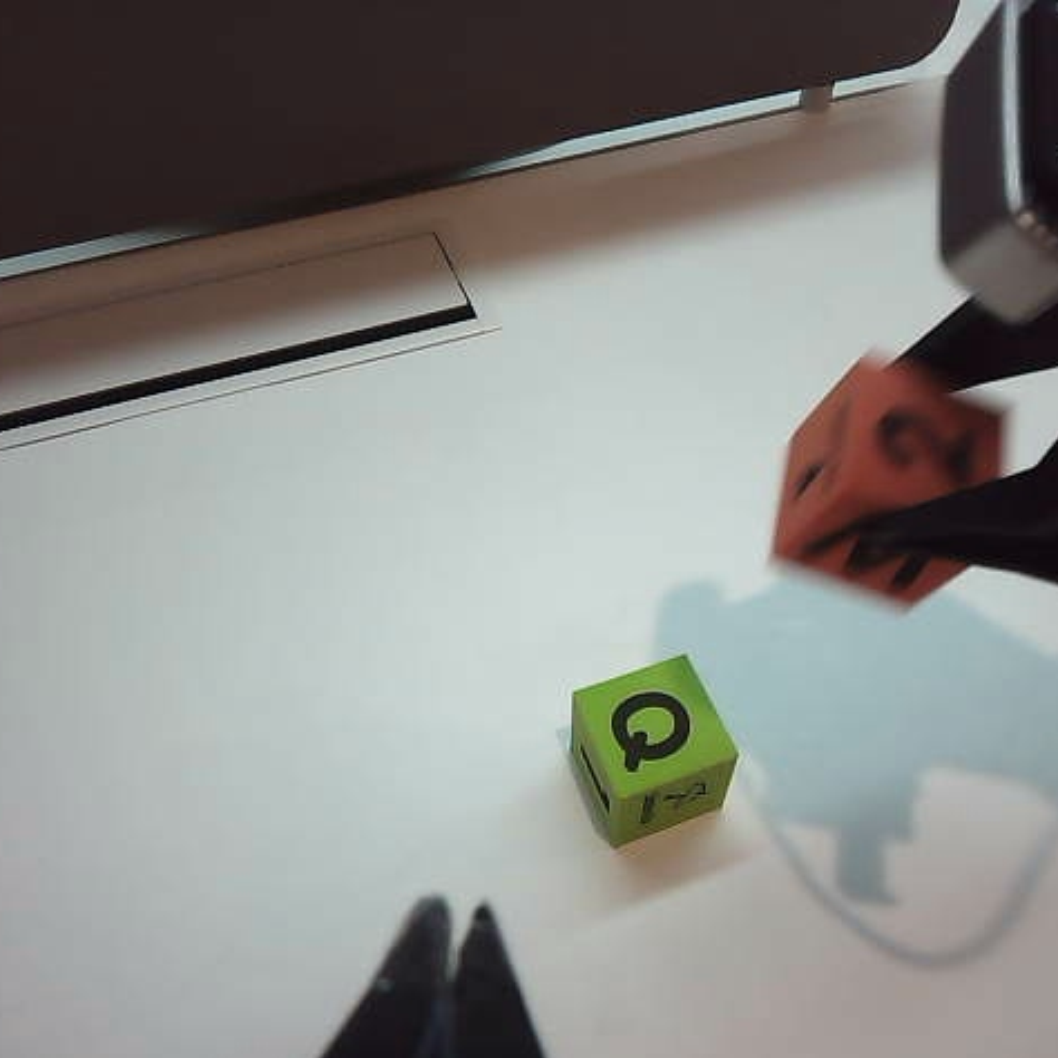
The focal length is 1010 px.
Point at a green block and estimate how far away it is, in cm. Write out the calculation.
Location: (655, 753)
Edge pixels: (625, 675), (678, 822)
Size in the image = sqrt((678 - 625)^2 + (822 - 675)^2) = 156 px
Physical size ≈ 6.6 cm
Depth = focal length * physical size / size in the image = 1010 * 6.6 / 156 = 42.7 cm
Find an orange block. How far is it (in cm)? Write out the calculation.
Location: (887, 440)
Edge pixels: (850, 580), (925, 373)
Size in the image = sqrt((925 - 850)^2 + (580 - 373)^2) = 220 px
Physical size ≈ 6.8 cm
Depth = focal length * physical size / size in the image = 1010 * 6.8 / 220 = 31.2 cm
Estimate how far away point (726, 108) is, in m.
0.798
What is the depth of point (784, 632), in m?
0.496
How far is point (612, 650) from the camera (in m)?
0.490
